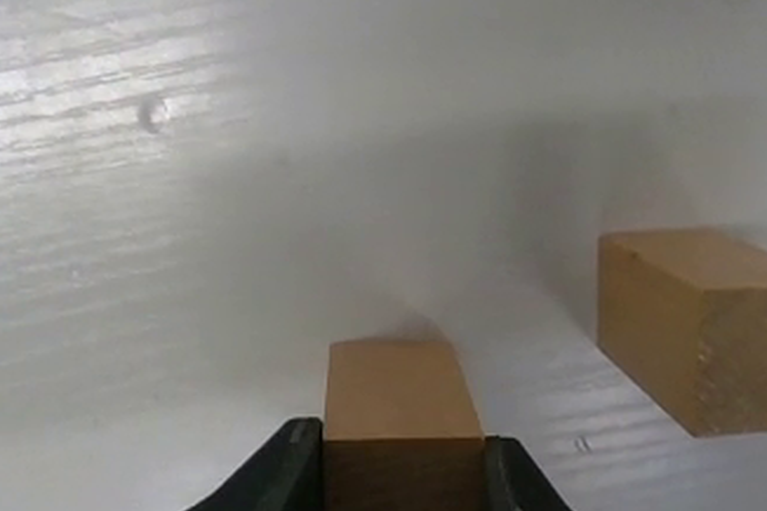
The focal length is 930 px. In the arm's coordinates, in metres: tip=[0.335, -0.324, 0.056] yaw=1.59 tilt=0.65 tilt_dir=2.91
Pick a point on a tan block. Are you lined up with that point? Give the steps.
Tan block: at (405, 500)
Where the gripper would land if lowered vertically: (402, 448)
Error right in the picture ≈ -0.001 m
Error up in the picture ≈ -0.004 m
Picture right, in the arm's axes = (cos(yaw), sin(yaw)) = (cos(1.59), sin(1.59)) = (-0.019, 1.000)
Picture up, in the arm's axes = (-sin(yaw), cos(yaw)) = (-1.000, -0.019)
Move = error right × picture right + error up × picture up = -0.001 × (-0.019, 1.000) + (-0.004) × (-1.000, -0.019) = (0.004, -0.001) m
New position = tip + move = (0.335, -0.324) + (0.004, -0.001) = (0.339, -0.325) m
Distance to move = √(0.004² + (-0.001)²) = 0.004 m
Lined up (within 0.02 m)? 0.004 < 0.02, so yes
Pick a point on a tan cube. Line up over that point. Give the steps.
Tan cube: at (718, 326)
Where the gripper would land if lowered vertically: (402, 448)
Error right in the picture ≈ 0.048 m
Error up in the picture ≈ 0.020 m
Picture right, in the arm's axes = (cos(yaw), sin(yaw)) = (cos(1.59), sin(1.59)) = (-0.019, 1.000)
Picture up, in the arm's axes = (-sin(yaw), cos(yaw)) = (-1.000, -0.019)
Move = error right × picture right + error up × picture up = 0.048 × (-0.019, 1.000) + 0.020 × (-1.000, -0.019) = (-0.021, 0.048) m
New position = tip + move = (0.335, -0.324) + (-0.021, 0.048) = (0.314, -0.276) m
Distance to move = √((-0.021)² + 0.048²) = 0.052 m
Already lined up (within 0.02 m)? 0.052 ≥ 0.02, so no
